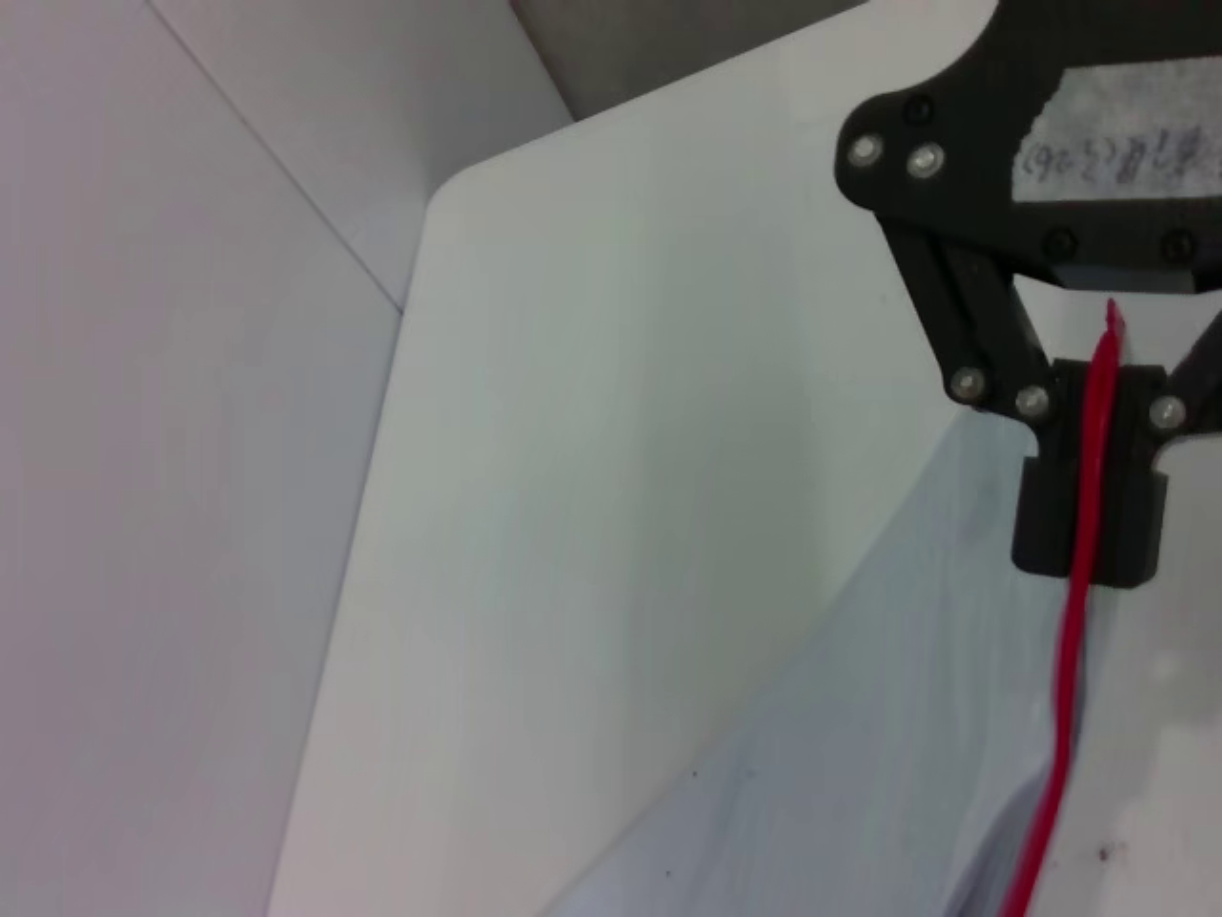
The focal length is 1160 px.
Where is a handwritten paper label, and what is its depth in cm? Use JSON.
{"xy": [1127, 132], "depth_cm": 11.4}
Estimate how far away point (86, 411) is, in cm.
43.3
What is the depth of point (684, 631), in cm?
43.0
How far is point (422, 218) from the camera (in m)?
0.683
